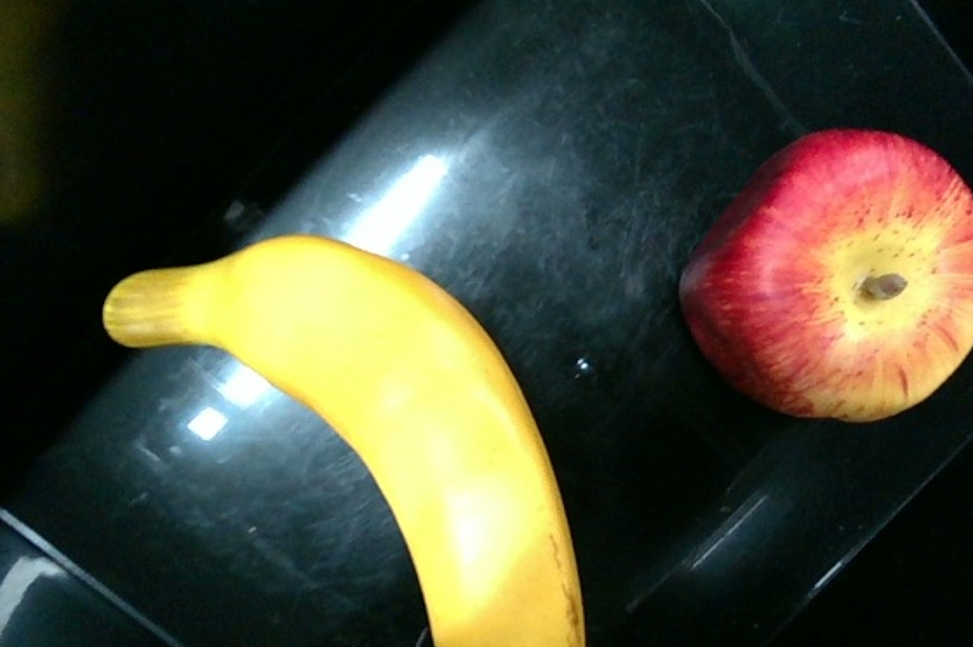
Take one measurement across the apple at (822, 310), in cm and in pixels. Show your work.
True size ≈ 6.7 cm
Edge pixels: (752, 395), (945, 162)
Size in the image = √((945 − 752)² + (395 − 162)²) = 303 px
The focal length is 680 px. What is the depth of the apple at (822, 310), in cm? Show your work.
Distance = focal length × true size ÷ size in the image = 680 × 6.7 ÷ 303 = 15.0 cm
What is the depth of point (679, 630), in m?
0.225
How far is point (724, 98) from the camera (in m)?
0.201
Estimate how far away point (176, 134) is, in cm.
15.3
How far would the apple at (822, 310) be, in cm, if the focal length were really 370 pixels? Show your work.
Distance = focal length × true size ÷ size in the image = 370 × 6.7 ÷ 303 = 8.2 cm
